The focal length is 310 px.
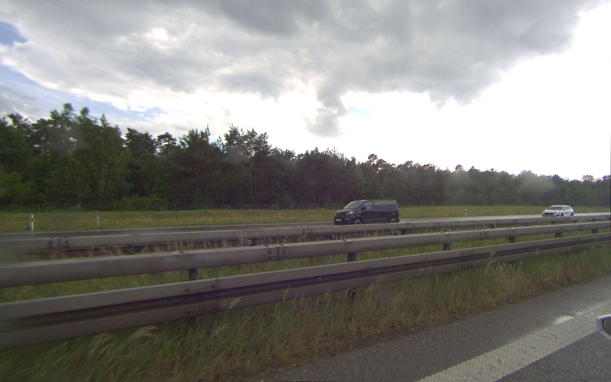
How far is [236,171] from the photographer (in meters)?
52.7

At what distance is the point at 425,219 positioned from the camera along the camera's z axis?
8.38 meters

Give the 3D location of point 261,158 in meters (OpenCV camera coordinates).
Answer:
(-7.80, -5.60, 52.18)

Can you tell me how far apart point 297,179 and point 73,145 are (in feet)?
110

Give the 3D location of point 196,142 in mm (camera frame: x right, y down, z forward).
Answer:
(-17005, -7388, 47677)

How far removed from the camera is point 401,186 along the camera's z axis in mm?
66134

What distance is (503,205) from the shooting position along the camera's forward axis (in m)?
67.6

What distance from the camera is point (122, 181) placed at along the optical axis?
42818 millimetres

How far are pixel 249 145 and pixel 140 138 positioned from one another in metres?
40.9

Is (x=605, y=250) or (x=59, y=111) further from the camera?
(x=59, y=111)

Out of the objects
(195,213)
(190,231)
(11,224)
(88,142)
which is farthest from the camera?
(88,142)

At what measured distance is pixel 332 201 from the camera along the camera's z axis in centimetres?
5970

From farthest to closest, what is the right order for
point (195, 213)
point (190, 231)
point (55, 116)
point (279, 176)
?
1. point (279, 176)
2. point (55, 116)
3. point (195, 213)
4. point (190, 231)

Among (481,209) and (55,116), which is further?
(481,209)

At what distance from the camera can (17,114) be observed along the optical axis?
7158 cm

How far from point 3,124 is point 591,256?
64.7 metres

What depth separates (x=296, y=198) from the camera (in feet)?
186

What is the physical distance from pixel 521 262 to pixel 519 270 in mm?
853

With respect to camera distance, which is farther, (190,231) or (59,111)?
(59,111)

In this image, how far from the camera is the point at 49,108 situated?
39.8m

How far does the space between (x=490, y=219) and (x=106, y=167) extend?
1748 inches

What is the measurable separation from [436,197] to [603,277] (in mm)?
75983

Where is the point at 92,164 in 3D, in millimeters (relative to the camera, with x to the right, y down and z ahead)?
(-27473, -3536, 40024)
